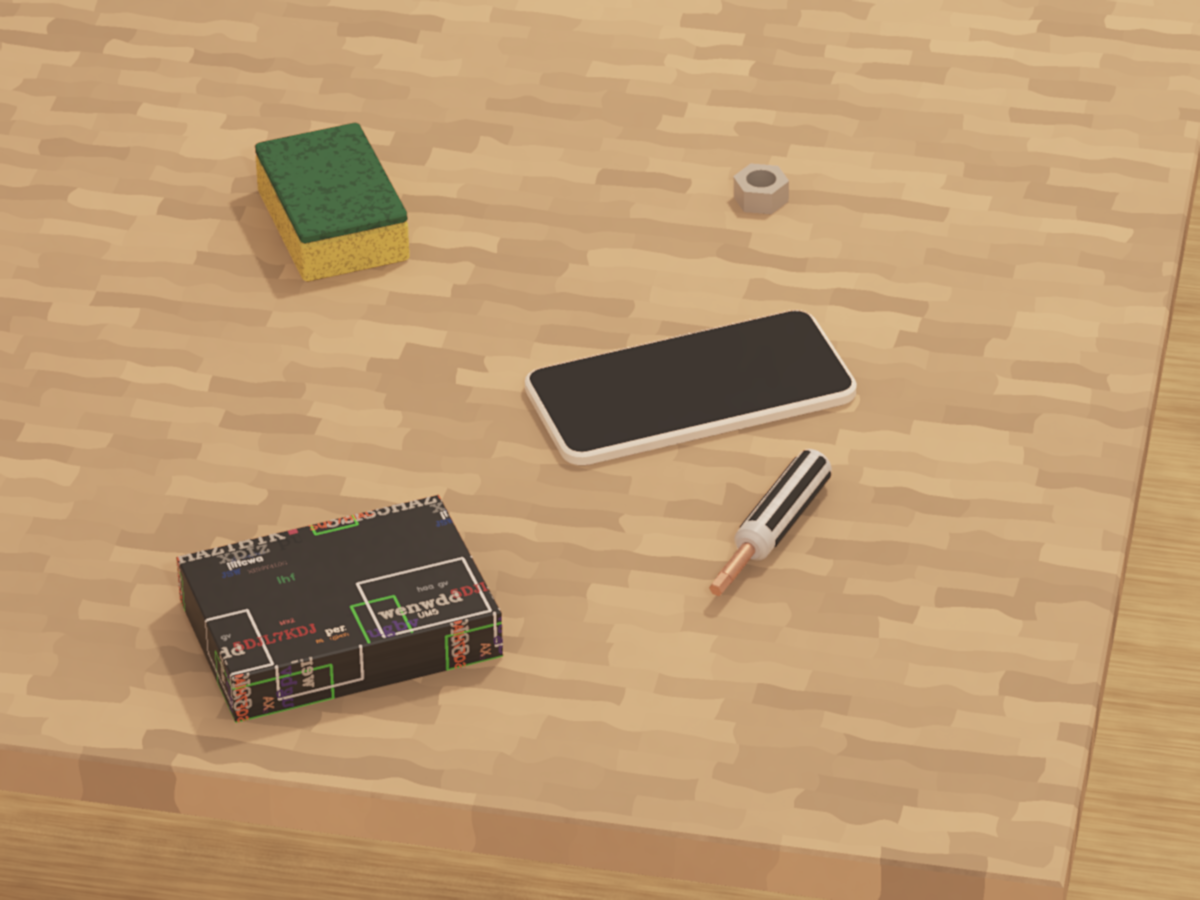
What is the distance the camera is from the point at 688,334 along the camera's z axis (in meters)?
2.452

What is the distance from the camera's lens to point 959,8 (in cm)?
269.4

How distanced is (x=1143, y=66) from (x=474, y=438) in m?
0.482

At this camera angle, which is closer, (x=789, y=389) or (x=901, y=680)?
(x=901, y=680)

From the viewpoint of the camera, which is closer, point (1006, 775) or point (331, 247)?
point (1006, 775)

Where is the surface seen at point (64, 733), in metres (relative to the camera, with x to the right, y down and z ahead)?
(-0.248, 0.131, 2.235)

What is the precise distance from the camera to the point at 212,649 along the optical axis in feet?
7.387

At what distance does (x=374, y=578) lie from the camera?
2.274 metres

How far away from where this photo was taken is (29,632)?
2.291 metres

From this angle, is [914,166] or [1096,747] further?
[1096,747]

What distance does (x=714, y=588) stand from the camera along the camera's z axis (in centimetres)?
229.3

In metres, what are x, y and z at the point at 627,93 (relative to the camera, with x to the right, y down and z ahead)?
(0.015, -0.195, 2.634)

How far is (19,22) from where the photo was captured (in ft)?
8.844

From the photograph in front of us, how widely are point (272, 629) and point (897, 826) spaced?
0.307 metres

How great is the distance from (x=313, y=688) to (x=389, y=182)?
37.4 centimetres

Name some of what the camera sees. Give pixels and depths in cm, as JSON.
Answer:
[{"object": "box", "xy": [339, 608], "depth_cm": 225.8}, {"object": "phone", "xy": [689, 387], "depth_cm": 241.8}]

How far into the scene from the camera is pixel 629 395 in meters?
2.413

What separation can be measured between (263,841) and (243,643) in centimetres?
112.0
